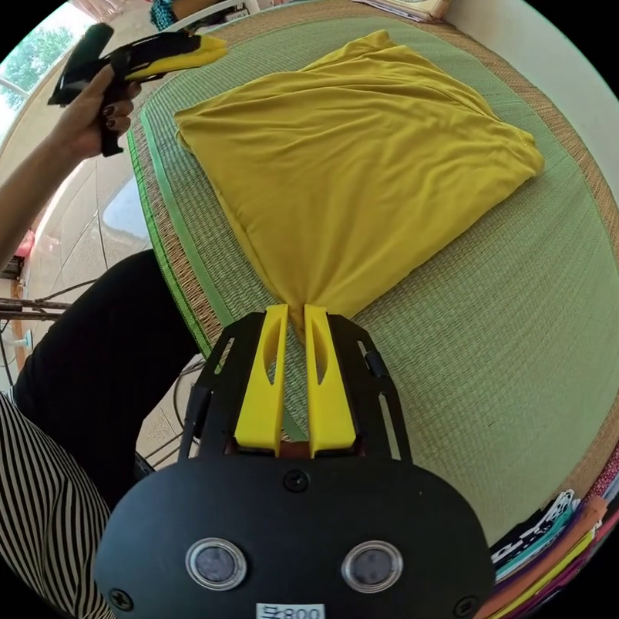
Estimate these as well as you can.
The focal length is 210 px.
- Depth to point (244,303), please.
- Point (244,303) sits about 20.5 centimetres away.
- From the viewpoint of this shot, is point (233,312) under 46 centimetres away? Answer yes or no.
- yes
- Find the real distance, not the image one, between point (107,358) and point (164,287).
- I get 10.6 centimetres.
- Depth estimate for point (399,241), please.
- Approximately 19.2 centimetres.
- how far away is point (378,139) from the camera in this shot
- It's about 20.0 centimetres away.
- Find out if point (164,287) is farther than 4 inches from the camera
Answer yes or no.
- yes
